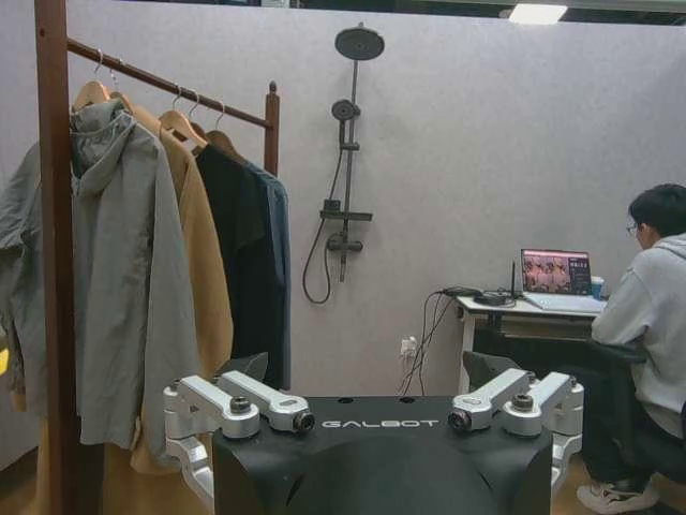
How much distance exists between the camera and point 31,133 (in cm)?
235.7

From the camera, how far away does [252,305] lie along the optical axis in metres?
1.12

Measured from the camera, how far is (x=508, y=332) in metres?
1.85

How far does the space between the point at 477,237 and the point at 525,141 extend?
56.1cm

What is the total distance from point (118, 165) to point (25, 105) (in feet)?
6.97

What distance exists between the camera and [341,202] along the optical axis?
7.456 feet

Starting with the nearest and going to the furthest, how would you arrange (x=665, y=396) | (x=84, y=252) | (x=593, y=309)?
(x=84, y=252) → (x=665, y=396) → (x=593, y=309)

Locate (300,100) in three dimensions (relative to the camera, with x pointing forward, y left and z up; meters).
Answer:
(2.236, 0.234, 0.862)

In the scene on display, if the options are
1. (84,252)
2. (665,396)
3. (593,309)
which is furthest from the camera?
(593,309)

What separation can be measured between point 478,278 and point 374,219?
25.57 inches

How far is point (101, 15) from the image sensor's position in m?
2.23

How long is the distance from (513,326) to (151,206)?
158.4cm

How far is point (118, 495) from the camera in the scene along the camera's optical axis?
2.983 feet

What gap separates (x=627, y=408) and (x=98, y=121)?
166.6cm

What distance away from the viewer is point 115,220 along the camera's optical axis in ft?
2.64

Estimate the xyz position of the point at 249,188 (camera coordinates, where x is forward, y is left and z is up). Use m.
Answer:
(1.061, 0.240, 0.187)

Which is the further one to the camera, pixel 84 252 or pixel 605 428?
pixel 605 428

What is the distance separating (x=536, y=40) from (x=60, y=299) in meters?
2.38

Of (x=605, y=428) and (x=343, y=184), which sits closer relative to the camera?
(x=605, y=428)

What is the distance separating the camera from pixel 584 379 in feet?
5.24

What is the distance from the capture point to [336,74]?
221.5cm

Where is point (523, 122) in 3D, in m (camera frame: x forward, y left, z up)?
(2.202, -0.936, 0.734)

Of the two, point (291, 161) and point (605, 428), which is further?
point (291, 161)
